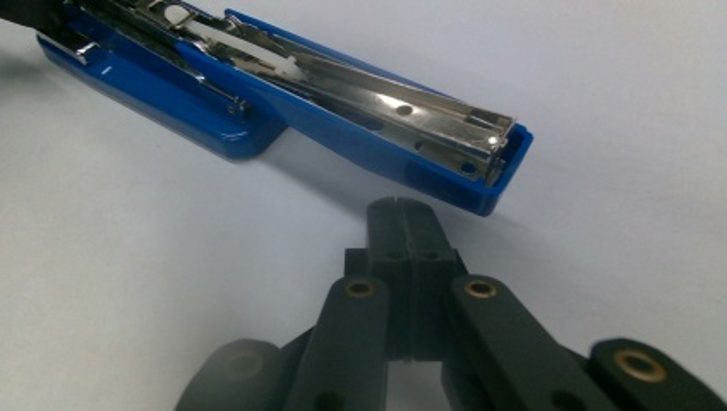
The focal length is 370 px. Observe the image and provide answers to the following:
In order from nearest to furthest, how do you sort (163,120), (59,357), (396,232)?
(396,232)
(59,357)
(163,120)

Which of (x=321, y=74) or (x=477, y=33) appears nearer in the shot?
(x=321, y=74)

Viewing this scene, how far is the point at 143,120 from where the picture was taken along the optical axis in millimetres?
150

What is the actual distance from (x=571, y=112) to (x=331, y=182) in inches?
3.80

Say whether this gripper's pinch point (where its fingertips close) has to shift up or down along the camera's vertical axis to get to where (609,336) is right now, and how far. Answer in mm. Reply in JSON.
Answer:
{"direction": "down", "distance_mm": 30}

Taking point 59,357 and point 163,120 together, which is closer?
point 59,357

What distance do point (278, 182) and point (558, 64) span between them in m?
0.126

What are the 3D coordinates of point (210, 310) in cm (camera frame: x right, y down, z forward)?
(-4.5, 3.1, 10.9)

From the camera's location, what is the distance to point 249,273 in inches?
4.52

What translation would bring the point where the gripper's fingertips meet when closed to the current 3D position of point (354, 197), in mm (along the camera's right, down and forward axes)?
(-12, -9, 15)

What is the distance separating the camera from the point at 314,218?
0.124 meters

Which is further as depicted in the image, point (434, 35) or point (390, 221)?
point (434, 35)

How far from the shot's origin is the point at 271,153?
0.138 m

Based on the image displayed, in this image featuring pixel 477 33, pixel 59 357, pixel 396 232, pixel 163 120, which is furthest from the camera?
pixel 477 33

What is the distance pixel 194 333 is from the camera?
4.18 inches

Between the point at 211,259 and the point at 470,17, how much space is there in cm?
15.6

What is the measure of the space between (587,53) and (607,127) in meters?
0.042

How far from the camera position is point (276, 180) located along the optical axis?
13.2 cm

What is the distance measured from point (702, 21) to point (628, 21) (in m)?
0.031

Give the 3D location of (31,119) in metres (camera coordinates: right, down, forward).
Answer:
(-0.136, -0.035, 0.152)

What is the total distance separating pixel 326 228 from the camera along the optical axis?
0.121m

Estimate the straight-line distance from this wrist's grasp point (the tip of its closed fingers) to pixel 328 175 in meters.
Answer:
0.034

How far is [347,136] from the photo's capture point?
10.5 cm

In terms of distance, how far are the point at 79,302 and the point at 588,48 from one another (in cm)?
21.4

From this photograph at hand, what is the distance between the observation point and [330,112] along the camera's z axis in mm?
103

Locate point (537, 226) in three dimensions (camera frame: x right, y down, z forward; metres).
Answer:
(0.056, 0.007, 0.119)

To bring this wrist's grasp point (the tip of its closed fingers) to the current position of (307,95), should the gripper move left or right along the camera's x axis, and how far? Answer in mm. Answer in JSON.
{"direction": "left", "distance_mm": 25}
